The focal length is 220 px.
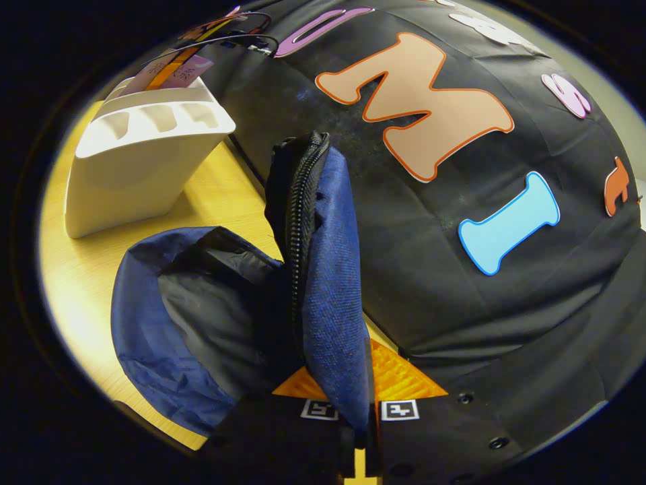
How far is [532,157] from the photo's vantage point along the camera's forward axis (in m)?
0.284

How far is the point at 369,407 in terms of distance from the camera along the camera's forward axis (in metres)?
0.062

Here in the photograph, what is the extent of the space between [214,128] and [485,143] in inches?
19.89

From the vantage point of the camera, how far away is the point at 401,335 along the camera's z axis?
0.554 meters

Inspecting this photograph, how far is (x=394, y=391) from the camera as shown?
0.070m

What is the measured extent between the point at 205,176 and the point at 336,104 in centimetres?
34.8

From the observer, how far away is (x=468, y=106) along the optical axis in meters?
0.281

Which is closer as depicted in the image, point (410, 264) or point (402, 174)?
point (402, 174)

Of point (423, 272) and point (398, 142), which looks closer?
point (398, 142)

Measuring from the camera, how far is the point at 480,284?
1.374ft

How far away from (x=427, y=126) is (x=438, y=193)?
168 millimetres

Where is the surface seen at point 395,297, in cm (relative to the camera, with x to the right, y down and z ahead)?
(18.2, 16.0, 51.1)

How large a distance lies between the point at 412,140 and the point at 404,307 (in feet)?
1.514

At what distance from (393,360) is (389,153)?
0.428 m

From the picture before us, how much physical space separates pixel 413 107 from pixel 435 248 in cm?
35.9

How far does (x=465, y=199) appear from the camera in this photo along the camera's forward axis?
379 millimetres

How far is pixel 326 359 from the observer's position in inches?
2.63

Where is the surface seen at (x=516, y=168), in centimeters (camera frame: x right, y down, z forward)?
(42.7, -20.3, 31.3)

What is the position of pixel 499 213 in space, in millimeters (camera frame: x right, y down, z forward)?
(390, -79, 359)

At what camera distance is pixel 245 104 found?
0.446m

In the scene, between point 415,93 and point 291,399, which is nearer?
point 291,399

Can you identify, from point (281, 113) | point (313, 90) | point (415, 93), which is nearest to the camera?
point (415, 93)

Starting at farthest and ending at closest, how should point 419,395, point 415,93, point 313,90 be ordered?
point 313,90 → point 415,93 → point 419,395
